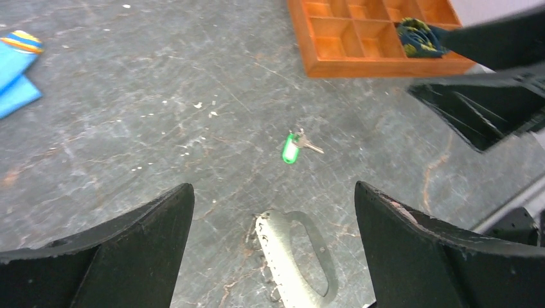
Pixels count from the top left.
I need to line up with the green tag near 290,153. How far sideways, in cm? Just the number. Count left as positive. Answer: -2.3
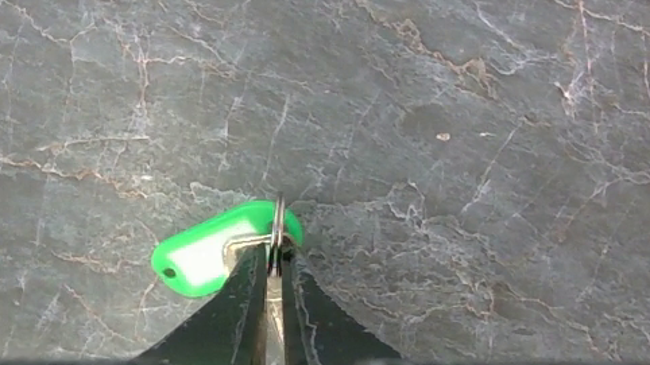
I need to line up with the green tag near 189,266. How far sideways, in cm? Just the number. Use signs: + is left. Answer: 2.5
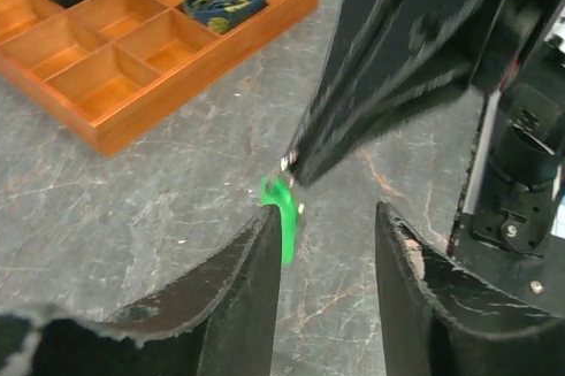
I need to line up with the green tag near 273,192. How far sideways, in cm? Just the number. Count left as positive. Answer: 2.1
